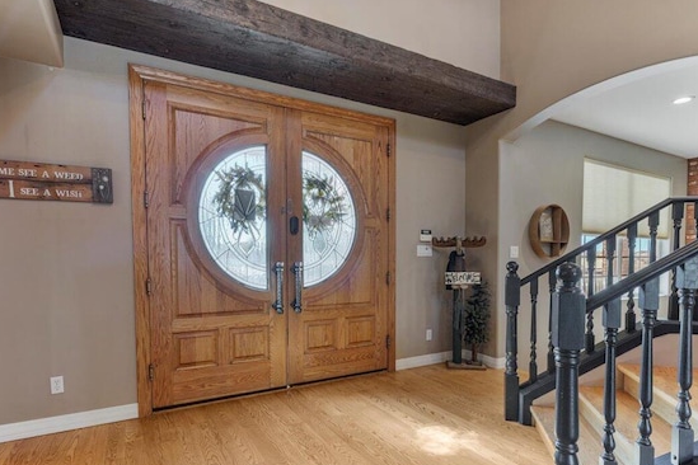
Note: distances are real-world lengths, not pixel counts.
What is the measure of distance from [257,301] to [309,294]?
476mm

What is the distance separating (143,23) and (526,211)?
4015 mm

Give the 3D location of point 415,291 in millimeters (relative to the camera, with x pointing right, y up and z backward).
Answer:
(688, -625, -3972)

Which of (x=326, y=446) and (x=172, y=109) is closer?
(x=326, y=446)

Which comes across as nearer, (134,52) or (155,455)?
(155,455)

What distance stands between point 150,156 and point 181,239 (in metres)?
0.64

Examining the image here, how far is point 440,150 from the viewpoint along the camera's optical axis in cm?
418

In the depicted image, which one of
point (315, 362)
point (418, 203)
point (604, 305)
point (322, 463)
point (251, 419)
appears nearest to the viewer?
point (604, 305)

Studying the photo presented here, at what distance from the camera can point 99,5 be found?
220cm

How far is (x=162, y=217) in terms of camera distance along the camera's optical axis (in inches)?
109

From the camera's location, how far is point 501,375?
3.64m

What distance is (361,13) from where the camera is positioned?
3161mm

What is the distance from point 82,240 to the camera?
253cm

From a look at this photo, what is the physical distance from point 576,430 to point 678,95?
14.2 feet

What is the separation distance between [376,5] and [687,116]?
420 centimetres

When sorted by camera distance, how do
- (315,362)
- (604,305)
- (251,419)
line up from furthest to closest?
(315,362) → (251,419) → (604,305)

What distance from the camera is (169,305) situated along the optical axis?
9.14 feet

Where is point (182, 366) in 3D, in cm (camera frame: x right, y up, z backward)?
(-127, -102, -281)

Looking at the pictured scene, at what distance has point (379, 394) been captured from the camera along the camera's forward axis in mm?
3141

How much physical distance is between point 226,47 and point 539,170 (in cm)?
373

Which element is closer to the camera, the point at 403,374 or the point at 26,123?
the point at 26,123

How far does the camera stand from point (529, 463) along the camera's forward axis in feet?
6.85

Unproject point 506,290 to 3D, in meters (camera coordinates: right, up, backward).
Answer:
(1.12, -0.42, -2.71)
